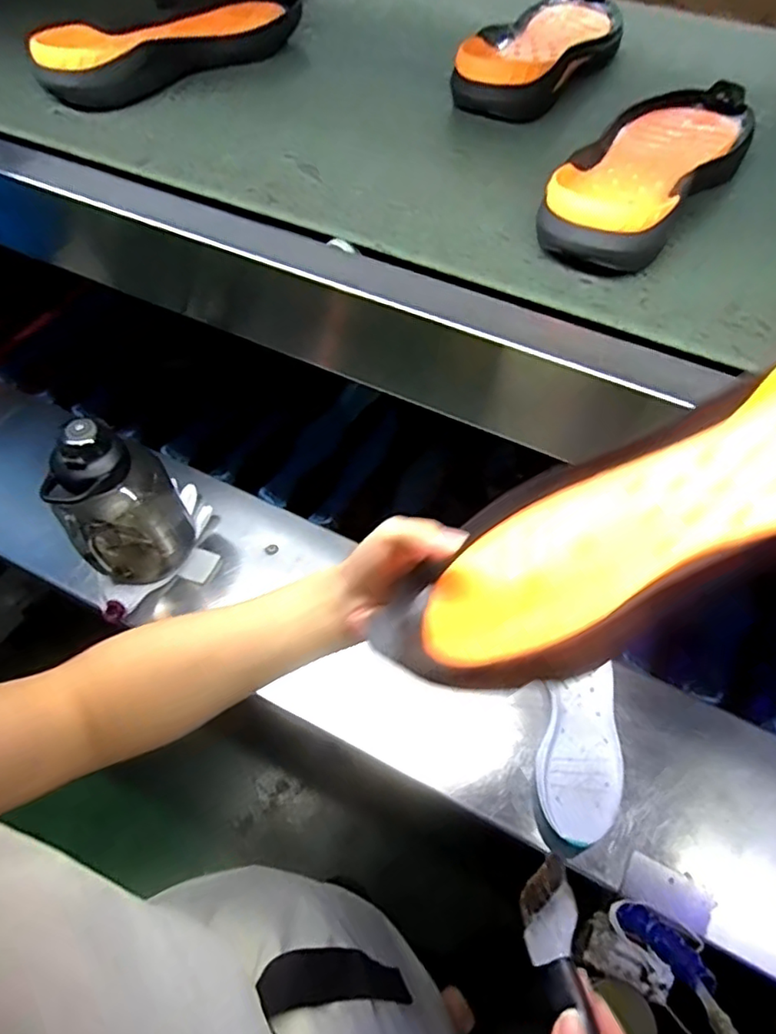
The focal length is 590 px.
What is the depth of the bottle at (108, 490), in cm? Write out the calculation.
Opposite edges: (64, 425), (168, 579)
True span ≈ 21.6 cm
Apparent span = √((168 - 64)² + (579 - 425)²) = 186 px
Depth = focal length · true span / apparent span = 590 · 21.6 / 186 = 68.5 cm
